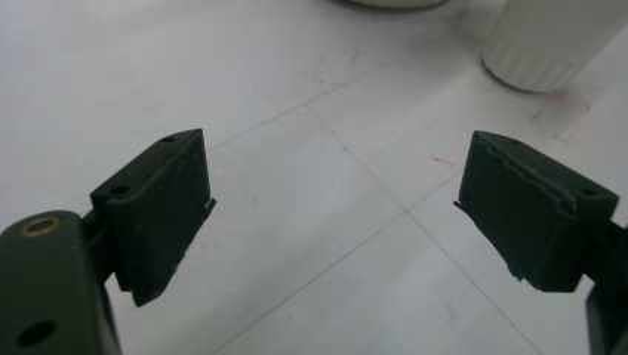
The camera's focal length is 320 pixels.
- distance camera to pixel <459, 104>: 21.2 centimeters
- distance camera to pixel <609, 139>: 20.0 centimeters
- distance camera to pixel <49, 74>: 20.7 centimeters
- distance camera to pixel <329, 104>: 20.7 centimeters
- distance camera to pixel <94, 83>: 20.5 centimeters
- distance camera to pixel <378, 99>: 21.1 centimeters
